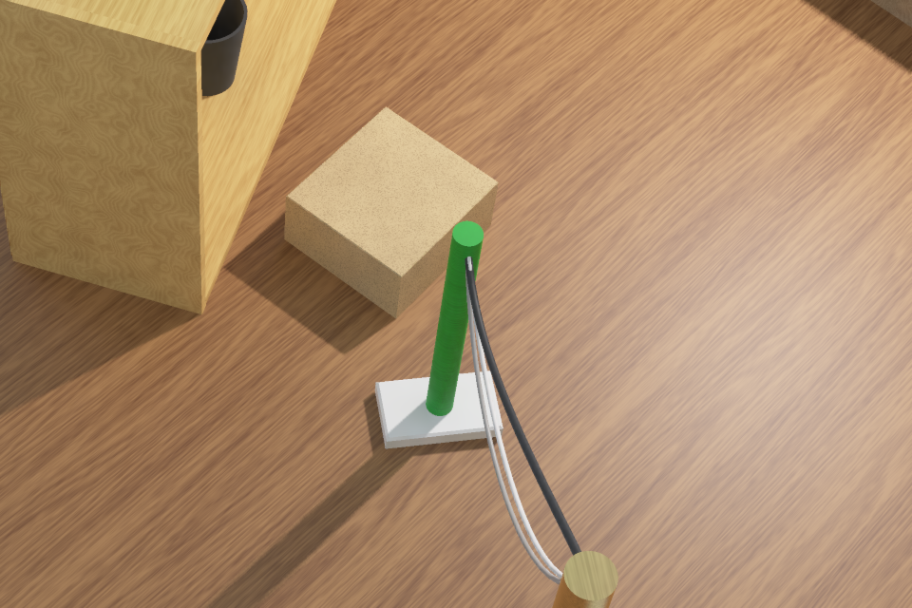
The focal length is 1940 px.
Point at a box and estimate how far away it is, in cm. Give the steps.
Location: (388, 210)
Endpoints: (340, 278), (437, 141)
Apparent size = sqrt((437 - 340)^2 + (278 - 141)^2) = 168 px
Physical size: about 13.7 cm
Depth = focal length * physical size / apparent size = 1940 * 13.7 / 168 = 158.2 cm
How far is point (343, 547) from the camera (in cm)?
142.9
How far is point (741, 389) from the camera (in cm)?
154.1
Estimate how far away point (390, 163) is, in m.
1.560
